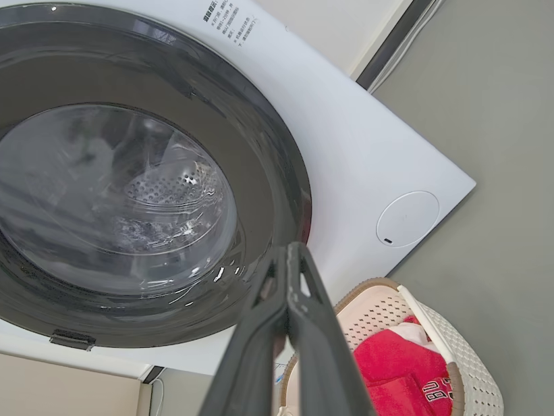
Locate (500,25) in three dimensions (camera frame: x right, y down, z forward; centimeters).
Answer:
(41.5, -33.9, 58.2)

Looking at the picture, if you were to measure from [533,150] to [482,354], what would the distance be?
0.296 meters

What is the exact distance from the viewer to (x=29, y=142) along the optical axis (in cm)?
36.1

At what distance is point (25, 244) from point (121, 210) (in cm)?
14.1

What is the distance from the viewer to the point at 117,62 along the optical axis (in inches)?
11.98

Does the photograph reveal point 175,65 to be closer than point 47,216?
Yes

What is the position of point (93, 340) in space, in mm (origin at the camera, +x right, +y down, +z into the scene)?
(-289, 209, 525)

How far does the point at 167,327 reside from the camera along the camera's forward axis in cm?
54.8

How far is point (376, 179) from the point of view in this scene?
46.4cm

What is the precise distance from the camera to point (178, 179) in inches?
16.86

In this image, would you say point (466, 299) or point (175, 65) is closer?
point (175, 65)

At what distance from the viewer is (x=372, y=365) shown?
1.554 feet

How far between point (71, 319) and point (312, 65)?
50.7cm

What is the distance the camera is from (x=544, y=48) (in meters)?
0.494

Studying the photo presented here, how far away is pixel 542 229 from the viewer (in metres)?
0.420

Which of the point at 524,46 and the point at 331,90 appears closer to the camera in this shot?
the point at 331,90

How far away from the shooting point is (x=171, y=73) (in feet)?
1.031

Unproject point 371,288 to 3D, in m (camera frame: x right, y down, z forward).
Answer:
(0.134, 0.114, 0.471)

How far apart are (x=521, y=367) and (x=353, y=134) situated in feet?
1.149

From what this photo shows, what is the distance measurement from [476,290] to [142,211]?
0.482 m

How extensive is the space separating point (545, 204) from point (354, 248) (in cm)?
26.9
